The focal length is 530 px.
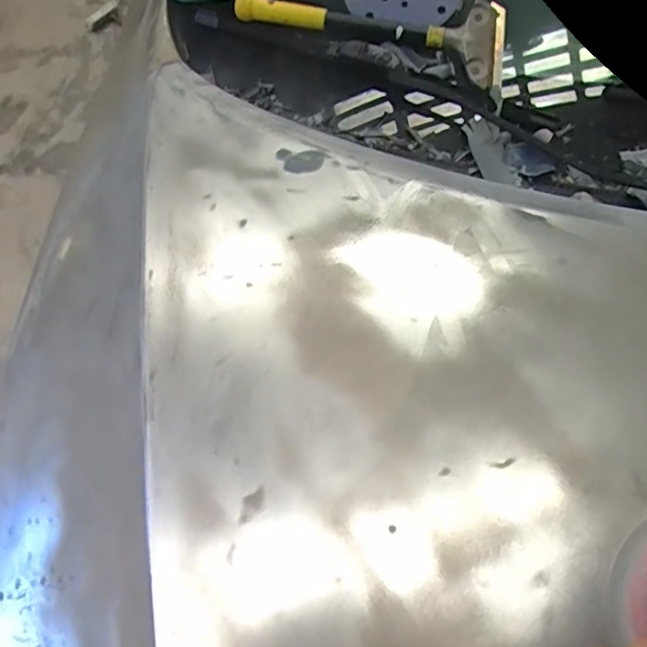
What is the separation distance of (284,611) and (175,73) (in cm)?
56.2

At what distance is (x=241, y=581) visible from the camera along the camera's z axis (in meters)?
0.35

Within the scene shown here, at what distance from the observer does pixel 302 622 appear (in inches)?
13.22

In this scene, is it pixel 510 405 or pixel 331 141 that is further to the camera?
pixel 331 141

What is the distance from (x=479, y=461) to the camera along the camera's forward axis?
1.234ft

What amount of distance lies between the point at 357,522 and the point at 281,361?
0.421 feet

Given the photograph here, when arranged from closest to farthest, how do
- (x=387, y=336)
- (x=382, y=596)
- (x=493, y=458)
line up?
1. (x=382, y=596)
2. (x=493, y=458)
3. (x=387, y=336)

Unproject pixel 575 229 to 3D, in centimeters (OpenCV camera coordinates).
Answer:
(22.8, -8.6, 47.2)

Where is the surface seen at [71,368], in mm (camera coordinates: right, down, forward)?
(-209, 36, 448)

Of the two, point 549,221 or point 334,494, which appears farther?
point 549,221

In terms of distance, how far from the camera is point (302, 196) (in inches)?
19.53

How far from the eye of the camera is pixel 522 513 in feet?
1.18

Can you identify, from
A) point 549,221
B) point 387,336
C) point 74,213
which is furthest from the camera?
point 74,213

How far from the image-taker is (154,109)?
587 millimetres

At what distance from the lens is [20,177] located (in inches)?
79.34

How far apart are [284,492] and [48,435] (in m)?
0.20

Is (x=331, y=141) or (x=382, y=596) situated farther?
(x=331, y=141)

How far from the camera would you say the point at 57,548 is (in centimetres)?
38.8

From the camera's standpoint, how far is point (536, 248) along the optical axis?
46.2 cm

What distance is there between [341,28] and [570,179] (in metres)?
0.32

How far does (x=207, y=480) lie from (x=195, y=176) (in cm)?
28.9

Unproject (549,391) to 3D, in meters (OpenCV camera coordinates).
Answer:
(0.170, 0.050, 0.399)

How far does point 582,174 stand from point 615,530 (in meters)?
0.40
